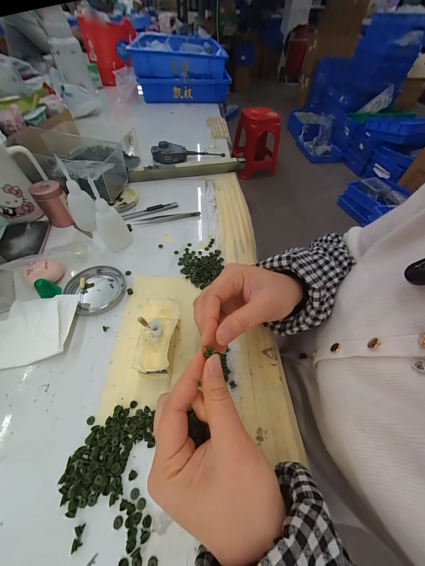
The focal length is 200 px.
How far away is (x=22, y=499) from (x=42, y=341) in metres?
0.135

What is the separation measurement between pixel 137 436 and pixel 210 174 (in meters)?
0.508

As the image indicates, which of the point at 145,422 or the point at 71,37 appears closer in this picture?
the point at 145,422

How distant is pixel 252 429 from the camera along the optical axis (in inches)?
7.96

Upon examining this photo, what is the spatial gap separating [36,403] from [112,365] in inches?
3.02

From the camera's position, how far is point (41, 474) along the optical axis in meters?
0.178

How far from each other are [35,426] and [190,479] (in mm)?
179

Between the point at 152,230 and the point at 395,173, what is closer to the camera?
the point at 152,230

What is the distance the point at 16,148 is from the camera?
1.037 ft

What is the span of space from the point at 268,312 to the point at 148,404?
155 mm

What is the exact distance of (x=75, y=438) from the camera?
0.191m

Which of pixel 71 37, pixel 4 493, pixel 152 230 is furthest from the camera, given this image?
pixel 71 37

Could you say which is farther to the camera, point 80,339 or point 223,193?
point 223,193

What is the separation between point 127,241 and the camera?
1.119 ft

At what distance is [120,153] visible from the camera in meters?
0.426

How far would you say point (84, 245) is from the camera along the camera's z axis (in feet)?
1.055

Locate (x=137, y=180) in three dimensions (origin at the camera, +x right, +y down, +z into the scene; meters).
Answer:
(-0.171, -0.232, 0.463)

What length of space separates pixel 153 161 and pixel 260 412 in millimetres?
577

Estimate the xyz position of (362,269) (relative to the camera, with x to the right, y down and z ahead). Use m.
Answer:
(0.173, -0.016, 0.234)

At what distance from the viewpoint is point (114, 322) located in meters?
0.264

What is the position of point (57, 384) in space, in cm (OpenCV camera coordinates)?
(-16.8, 10.9, 22.0)

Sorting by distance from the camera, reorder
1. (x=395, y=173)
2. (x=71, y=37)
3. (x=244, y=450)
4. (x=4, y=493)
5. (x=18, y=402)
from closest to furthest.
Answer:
(x=244, y=450) → (x=4, y=493) → (x=18, y=402) → (x=71, y=37) → (x=395, y=173)

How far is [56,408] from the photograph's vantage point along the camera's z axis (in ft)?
0.679
